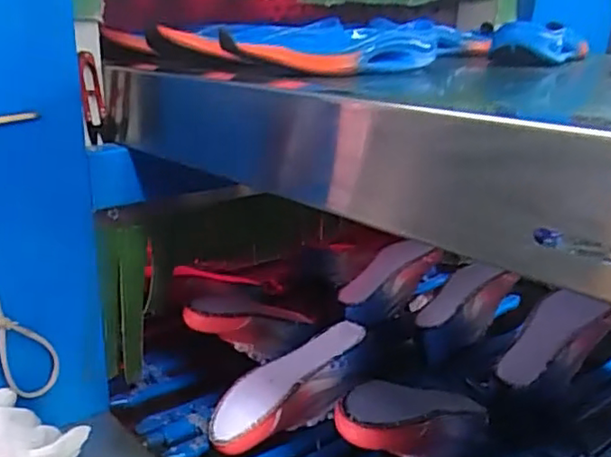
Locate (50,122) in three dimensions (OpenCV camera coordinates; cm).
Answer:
(-24.6, -10.3, 59.2)

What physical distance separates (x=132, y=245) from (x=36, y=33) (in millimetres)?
243

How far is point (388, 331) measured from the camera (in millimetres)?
1044

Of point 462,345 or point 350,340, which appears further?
point 462,345

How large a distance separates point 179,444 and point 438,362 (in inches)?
16.12

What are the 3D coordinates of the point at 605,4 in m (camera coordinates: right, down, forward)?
(0.524, -0.392, 1.218)

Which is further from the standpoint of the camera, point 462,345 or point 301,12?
point 462,345

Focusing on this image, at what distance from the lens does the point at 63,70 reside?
63.5cm

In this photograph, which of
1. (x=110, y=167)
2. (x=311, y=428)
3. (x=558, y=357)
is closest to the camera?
(x=110, y=167)

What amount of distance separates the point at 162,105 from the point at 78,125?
0.100m

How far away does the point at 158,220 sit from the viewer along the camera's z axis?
2.562 feet

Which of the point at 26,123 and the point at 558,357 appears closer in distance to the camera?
the point at 26,123

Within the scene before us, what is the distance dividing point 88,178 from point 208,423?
31.8 cm

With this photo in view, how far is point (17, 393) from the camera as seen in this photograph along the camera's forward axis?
602 millimetres

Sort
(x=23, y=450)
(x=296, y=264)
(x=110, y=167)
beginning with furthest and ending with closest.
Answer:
1. (x=296, y=264)
2. (x=110, y=167)
3. (x=23, y=450)

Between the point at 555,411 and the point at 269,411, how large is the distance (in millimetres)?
346

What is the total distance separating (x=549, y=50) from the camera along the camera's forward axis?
806 mm

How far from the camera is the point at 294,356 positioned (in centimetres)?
76.0

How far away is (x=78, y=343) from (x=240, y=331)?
0.704ft

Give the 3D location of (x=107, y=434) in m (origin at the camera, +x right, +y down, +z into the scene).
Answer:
(-0.219, 0.229, 0.659)

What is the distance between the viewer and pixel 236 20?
0.861m

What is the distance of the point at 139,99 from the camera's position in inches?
24.00

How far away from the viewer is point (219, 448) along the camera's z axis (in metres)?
0.677
